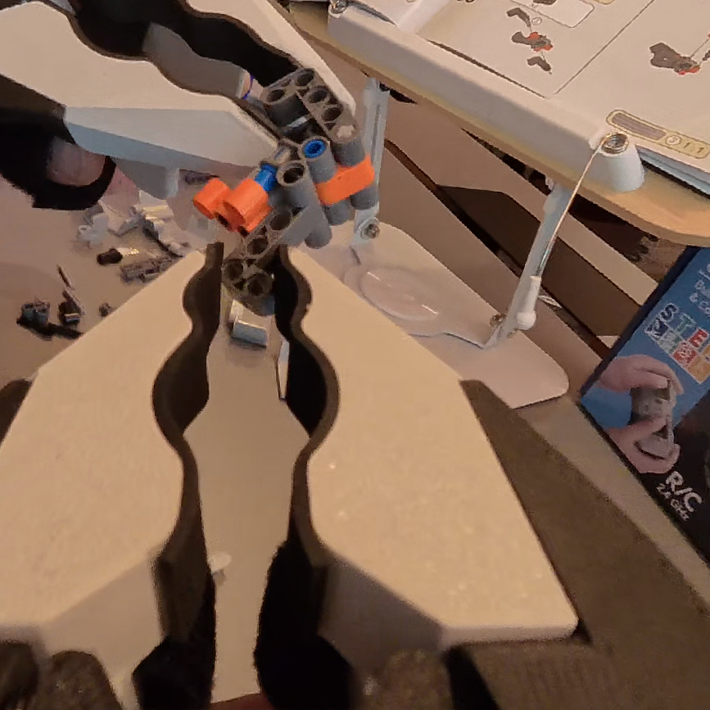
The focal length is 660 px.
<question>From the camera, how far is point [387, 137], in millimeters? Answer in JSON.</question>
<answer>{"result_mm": 809}</answer>
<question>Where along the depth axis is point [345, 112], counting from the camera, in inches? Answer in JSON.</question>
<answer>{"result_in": 6.1}</answer>
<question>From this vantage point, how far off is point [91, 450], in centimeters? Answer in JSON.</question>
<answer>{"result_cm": 7.8}</answer>
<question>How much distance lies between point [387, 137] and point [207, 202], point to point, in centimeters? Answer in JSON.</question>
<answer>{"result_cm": 69.9}</answer>
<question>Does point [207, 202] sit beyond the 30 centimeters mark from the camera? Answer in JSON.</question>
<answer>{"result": false}</answer>
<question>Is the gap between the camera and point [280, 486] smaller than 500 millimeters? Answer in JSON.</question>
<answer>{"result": true}</answer>
